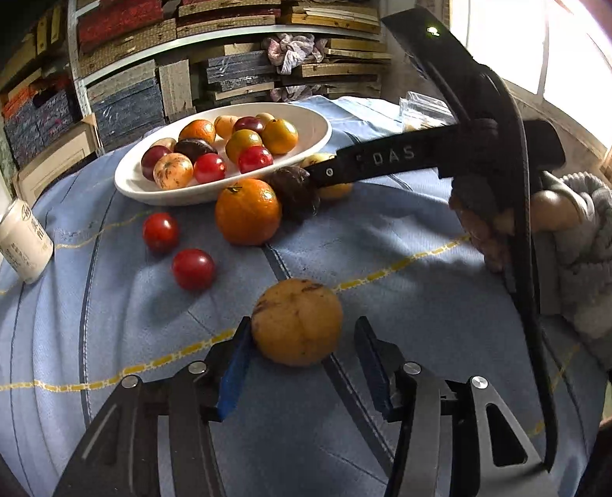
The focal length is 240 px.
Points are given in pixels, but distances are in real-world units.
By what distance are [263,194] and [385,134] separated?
0.899 feet

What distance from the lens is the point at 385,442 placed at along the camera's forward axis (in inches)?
3.17

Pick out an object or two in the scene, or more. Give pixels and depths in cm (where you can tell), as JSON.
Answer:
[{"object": "bowl", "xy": [149, 191]}, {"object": "brown-speckled yellow fruit", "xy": [297, 321], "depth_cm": 9.8}, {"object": "white can", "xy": [24, 241]}, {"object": "dark fruit", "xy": [297, 193], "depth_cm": 15.8}]

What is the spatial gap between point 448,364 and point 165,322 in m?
0.17

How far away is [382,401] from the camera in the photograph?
6.6 centimetres

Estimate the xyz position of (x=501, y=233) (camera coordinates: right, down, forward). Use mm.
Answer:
(121, -11, 112)

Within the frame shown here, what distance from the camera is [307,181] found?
15.9 centimetres

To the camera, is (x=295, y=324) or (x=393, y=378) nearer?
(x=393, y=378)

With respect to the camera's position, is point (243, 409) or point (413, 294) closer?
point (243, 409)

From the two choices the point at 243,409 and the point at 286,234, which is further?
the point at 286,234

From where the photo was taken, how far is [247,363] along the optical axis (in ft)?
0.33

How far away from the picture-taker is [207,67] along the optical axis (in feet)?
3.00

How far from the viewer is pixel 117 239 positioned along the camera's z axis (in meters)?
0.17

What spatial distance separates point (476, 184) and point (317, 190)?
0.346 feet

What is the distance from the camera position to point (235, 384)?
79 mm

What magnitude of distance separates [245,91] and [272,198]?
51.96 inches

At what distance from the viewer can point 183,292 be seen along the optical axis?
0.453ft

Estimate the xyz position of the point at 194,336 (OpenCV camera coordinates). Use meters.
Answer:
(-0.064, 0.049, 0.119)
